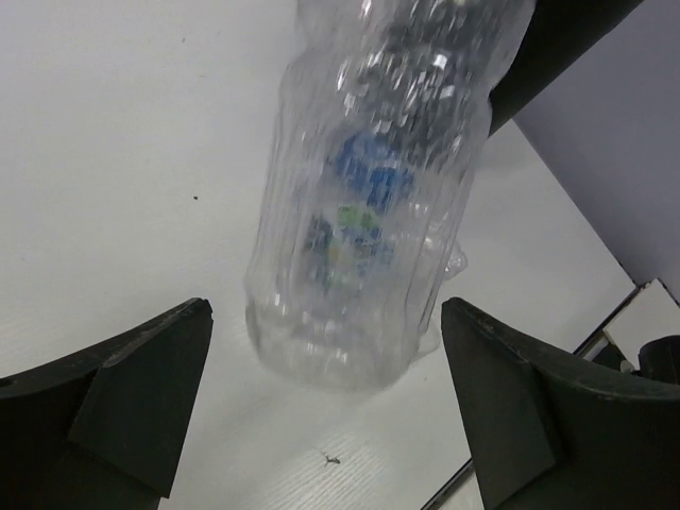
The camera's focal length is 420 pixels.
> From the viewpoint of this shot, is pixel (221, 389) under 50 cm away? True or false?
True
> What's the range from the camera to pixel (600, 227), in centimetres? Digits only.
66.1
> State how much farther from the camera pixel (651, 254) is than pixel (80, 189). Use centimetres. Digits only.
29.8
